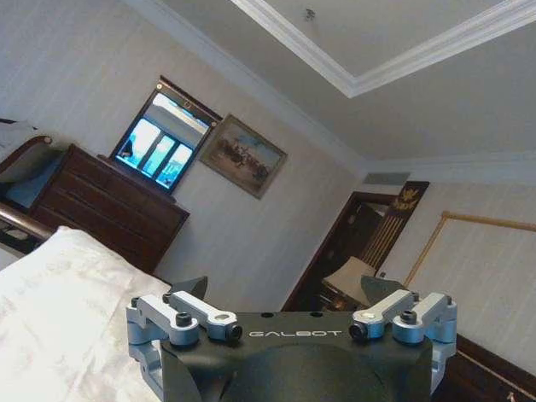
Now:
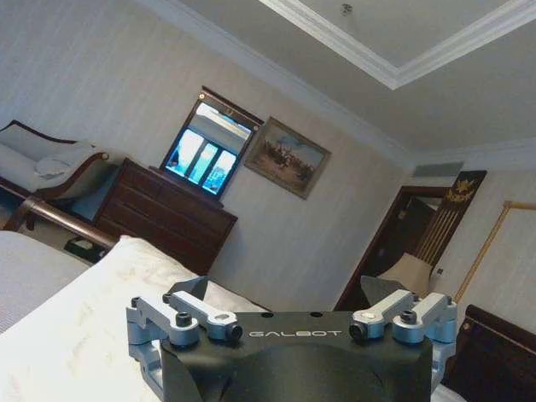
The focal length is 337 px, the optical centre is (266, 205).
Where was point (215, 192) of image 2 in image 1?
[168, 186]
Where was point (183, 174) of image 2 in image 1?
[136, 166]
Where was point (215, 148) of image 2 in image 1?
[172, 141]
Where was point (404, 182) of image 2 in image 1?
[356, 188]
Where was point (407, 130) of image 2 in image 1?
[361, 138]
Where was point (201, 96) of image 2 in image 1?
[159, 86]
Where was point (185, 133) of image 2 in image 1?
[140, 123]
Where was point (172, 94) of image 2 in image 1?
[128, 81]
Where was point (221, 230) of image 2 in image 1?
[172, 225]
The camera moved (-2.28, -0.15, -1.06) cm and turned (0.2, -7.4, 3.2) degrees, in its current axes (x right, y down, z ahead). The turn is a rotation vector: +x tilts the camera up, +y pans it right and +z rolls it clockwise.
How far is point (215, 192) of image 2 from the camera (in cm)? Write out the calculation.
In image 1: (168, 186)
Lens distortion: small
With the camera's turn undone = (168, 186) rotated by (-0.2, 7.4, -3.2) degrees = (213, 192)
Shift in x = 213 − 215 = -2 px, too small to triangulate
Depth by eye ≈ 356.9 cm
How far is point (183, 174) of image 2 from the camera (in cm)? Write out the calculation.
In image 1: (136, 166)
Lens distortion: small
With the camera's turn undone = (136, 166) rotated by (-0.2, 7.4, -3.2) degrees = (182, 175)
Shift in x = 182 − 183 = -1 px, too small to triangulate
Depth by eye ≈ 350.3 cm
